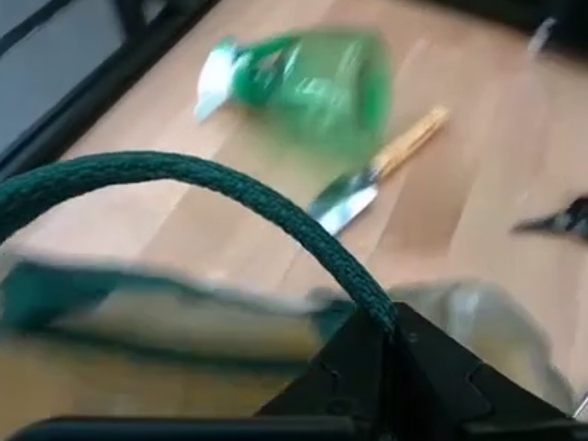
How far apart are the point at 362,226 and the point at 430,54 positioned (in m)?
0.216

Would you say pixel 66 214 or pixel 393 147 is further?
pixel 393 147

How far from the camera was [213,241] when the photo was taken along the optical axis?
32.7 cm

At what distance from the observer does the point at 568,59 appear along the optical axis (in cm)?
45.7

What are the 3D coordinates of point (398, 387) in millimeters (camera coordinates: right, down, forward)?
(19, 31, 85)

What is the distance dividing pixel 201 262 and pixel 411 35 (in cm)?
31.4

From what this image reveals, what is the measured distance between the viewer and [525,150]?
0.383m

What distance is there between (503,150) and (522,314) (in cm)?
14.9

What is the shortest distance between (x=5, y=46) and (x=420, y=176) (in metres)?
1.860

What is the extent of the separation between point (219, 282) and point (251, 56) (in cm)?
19.5

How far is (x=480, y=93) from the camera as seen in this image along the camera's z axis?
422 millimetres

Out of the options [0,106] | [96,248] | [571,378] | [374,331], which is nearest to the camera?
[374,331]

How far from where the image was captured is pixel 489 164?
373 millimetres

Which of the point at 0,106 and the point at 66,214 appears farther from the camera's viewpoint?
the point at 0,106

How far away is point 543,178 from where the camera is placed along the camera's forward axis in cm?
36.6

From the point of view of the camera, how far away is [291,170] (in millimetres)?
364

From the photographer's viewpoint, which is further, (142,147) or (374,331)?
(142,147)

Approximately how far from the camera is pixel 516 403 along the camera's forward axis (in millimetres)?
59

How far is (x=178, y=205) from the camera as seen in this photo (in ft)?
1.128

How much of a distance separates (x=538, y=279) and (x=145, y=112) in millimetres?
325

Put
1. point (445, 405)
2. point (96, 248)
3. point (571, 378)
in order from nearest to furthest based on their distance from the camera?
point (445, 405)
point (571, 378)
point (96, 248)

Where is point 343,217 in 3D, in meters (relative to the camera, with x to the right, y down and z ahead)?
(0.036, -0.002, 0.337)

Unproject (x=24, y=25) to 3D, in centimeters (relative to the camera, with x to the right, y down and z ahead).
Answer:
(-96.8, -70.2, 182.2)
